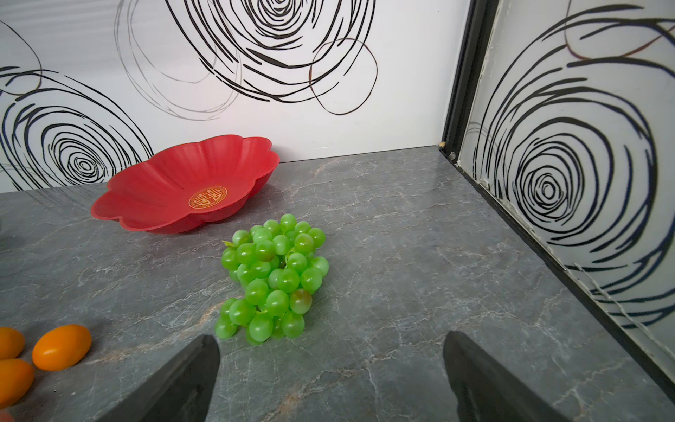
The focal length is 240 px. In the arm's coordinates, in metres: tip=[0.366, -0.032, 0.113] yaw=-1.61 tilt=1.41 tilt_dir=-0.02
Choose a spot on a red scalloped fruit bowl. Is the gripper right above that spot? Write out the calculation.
Red scalloped fruit bowl: pixel (175, 197)
Where the gripper would land: below the image
Error right in the image ≈ -0.265 m
Error up in the image ≈ 0.288 m
Image right, in the arm's axes = (cos(yaw), sin(yaw)) = (cos(-1.61), sin(-1.61)) = (-0.039, -0.999)
Image up, in the arm's axes = (-sin(yaw), cos(yaw)) = (0.999, -0.039)
Move = error right × image right + error up × image up = -0.265 × (-0.039, -0.999) + 0.288 × (0.999, -0.039) = (0.298, 0.254) m
Goal = tip + move = (0.366, -0.032) + (0.298, 0.254) = (0.664, 0.222) m
Length of the move = √(0.298² + 0.254²) = 0.392 m
Lined up (within 0.02 m)? 0.392 ≥ 0.02, so no
